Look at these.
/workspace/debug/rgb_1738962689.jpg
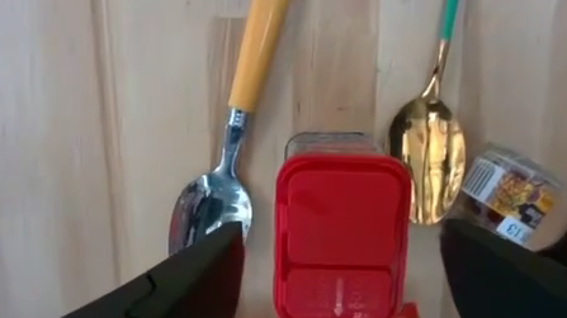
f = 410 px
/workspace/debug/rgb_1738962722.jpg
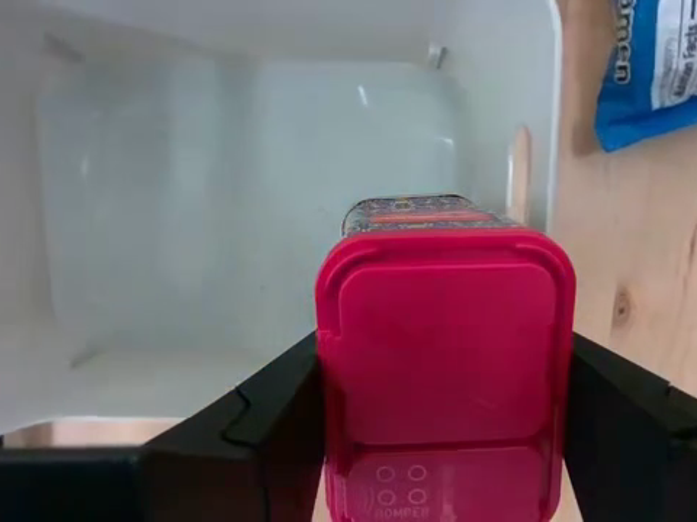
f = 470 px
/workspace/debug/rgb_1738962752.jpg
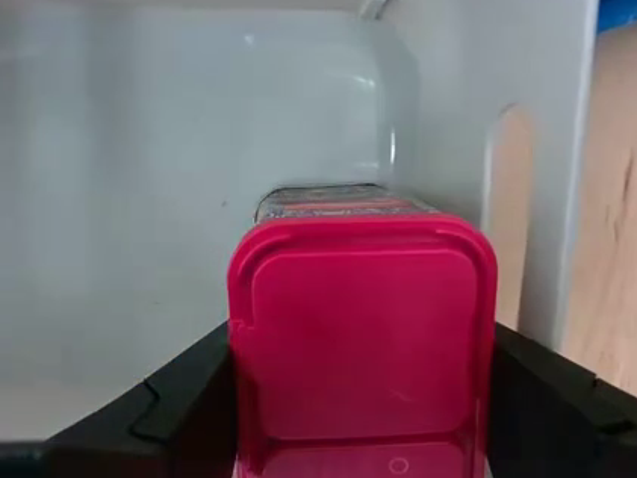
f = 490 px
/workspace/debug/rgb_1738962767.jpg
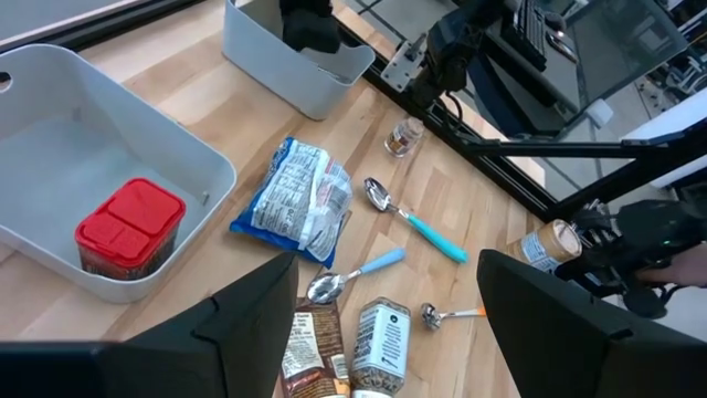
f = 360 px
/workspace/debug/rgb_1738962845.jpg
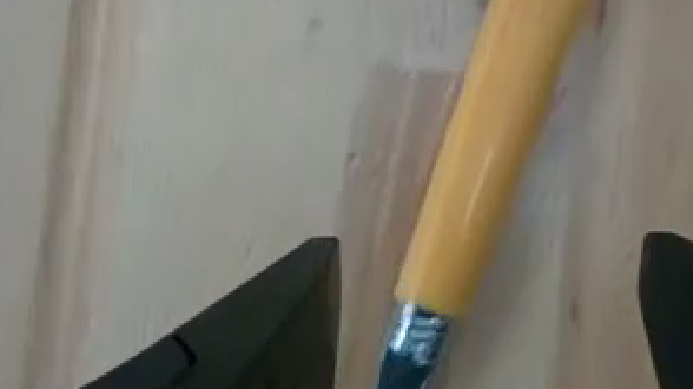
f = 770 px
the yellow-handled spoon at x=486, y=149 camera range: 14 cm.
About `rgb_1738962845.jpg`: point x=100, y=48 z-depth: 15 cm.
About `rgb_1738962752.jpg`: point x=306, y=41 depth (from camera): 15 cm.
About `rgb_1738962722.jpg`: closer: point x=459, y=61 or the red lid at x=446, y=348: The red lid at x=446, y=348.
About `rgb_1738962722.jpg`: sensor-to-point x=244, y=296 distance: 21 cm.
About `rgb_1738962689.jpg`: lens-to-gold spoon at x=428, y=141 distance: 19 cm.
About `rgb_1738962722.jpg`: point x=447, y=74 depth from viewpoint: 19 cm.
